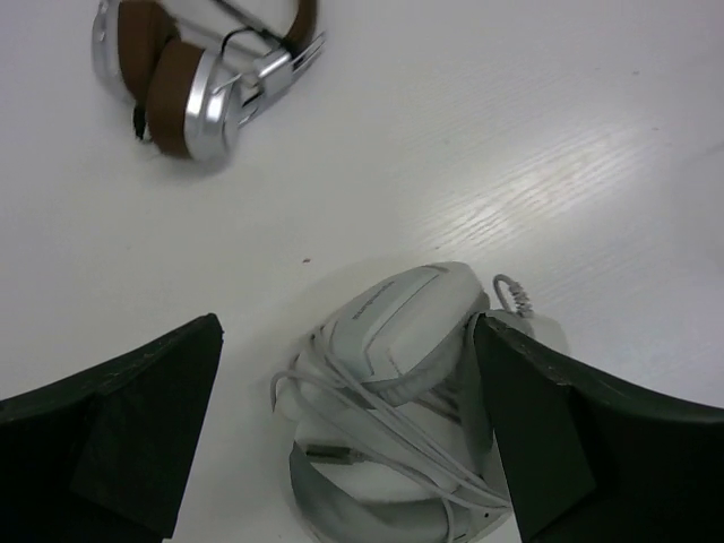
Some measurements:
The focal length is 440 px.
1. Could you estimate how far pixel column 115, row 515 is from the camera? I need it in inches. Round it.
3 in.
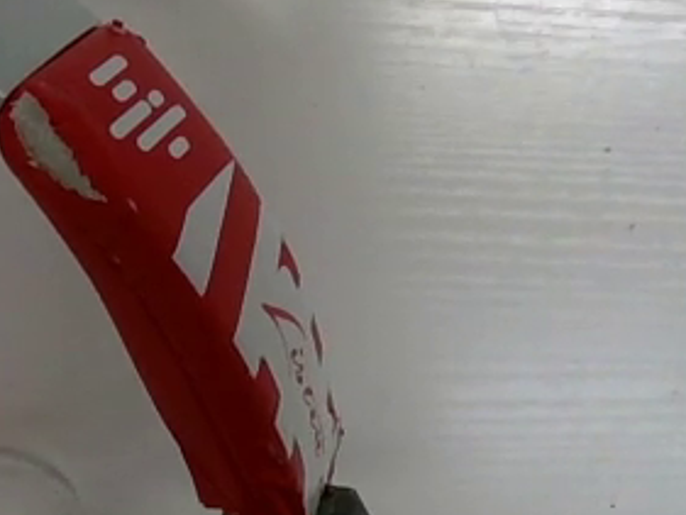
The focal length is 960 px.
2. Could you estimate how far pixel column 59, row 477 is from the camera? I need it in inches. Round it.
10 in.
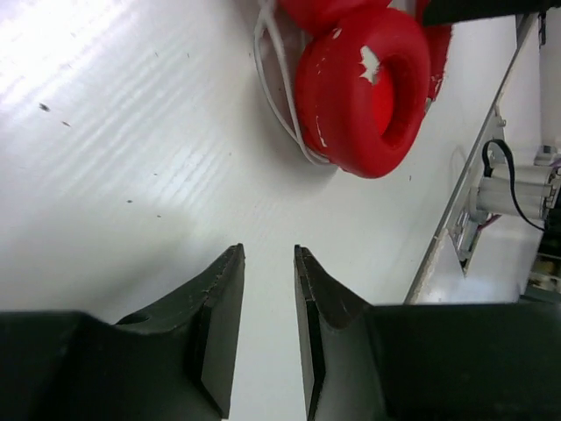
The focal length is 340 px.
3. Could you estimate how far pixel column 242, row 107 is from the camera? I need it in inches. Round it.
7 in.
